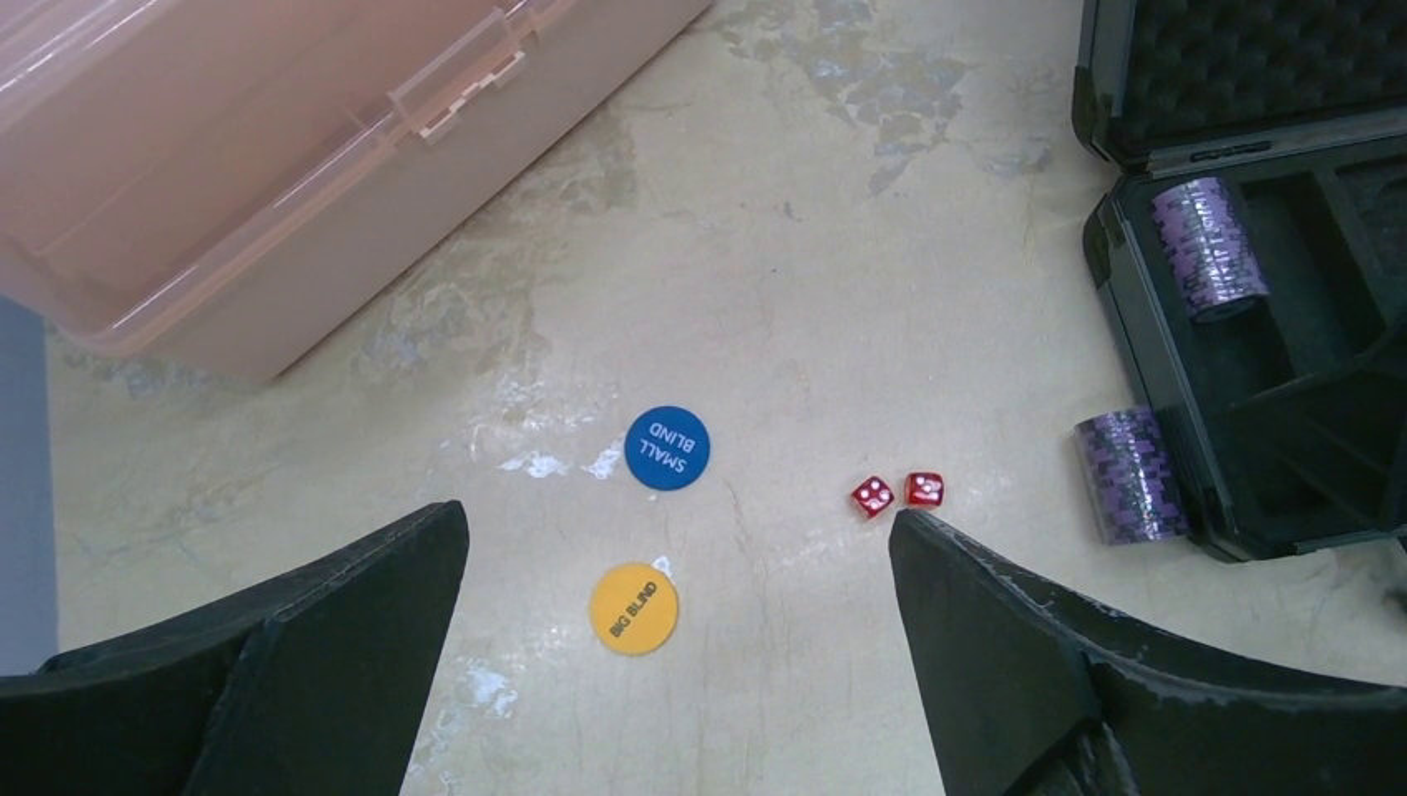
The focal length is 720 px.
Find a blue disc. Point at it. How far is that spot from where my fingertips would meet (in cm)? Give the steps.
Where the fingertips would meet: at (677, 520), depth ≈ 14.8 cm
Blue disc: at (666, 438), depth ≈ 41.3 cm
Forward = object depth − fingertip depth = 41.3 − 14.8 = 26.5 cm
Right of the fingertips ≈ -1.9 cm
Down from the fingertips ≈ -0.3 cm
Straight-line distance = √(forward² + right² + down²) = √(26.5² + (-1.9)² + (-0.3)²) = 26.6 cm
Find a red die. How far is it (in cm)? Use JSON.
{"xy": [871, 496], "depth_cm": 38.6}
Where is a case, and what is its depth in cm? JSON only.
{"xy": [1243, 92], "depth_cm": 39.2}
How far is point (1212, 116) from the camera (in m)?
0.395
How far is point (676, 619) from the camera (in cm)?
38.7
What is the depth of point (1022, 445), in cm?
40.5
